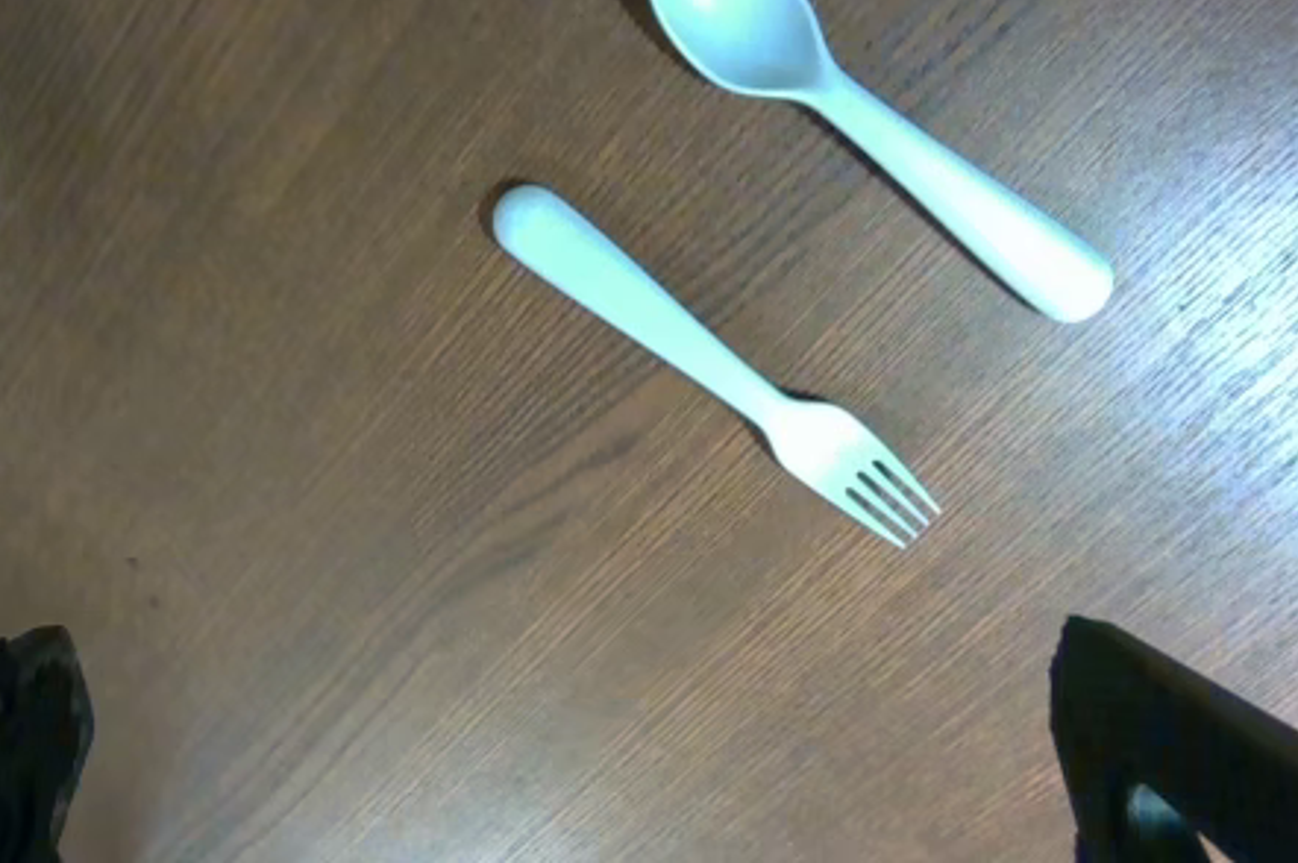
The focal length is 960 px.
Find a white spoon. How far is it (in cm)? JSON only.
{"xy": [732, 7], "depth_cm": 25.8}
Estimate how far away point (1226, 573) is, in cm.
29.5
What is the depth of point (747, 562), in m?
0.310
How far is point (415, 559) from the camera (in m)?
0.322
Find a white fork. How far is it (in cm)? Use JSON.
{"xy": [823, 441], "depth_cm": 29.2}
